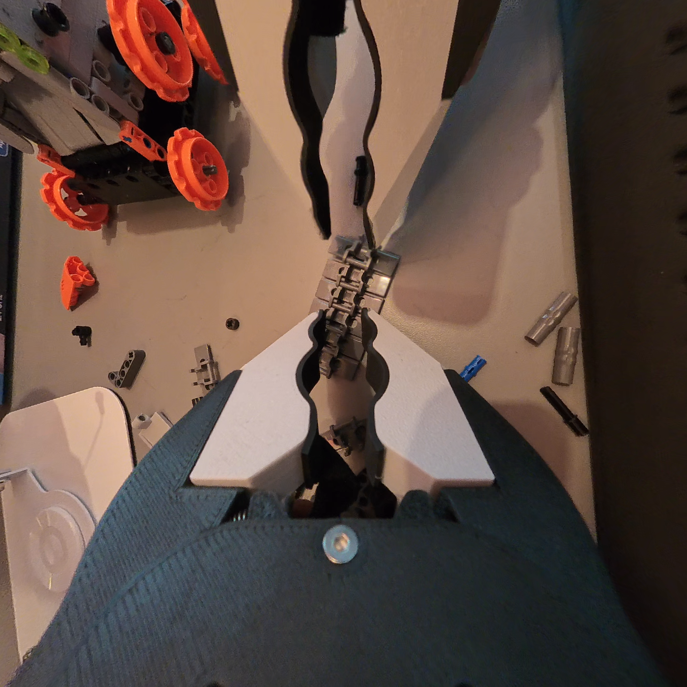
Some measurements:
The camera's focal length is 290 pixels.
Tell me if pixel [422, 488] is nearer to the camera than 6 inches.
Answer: yes
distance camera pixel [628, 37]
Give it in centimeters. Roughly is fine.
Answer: Pixel [628, 37] sits 11 centimeters from the camera.
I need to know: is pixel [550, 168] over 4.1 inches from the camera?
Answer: yes
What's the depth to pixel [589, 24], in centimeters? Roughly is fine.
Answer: In this image, the depth of pixel [589, 24] is roughly 12 centimeters.
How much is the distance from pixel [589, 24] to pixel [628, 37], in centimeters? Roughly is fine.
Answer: From pixel [589, 24] to pixel [628, 37] it is 2 centimeters.
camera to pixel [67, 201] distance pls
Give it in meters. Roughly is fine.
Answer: Measured from the camera, pixel [67, 201] is 0.20 meters away.
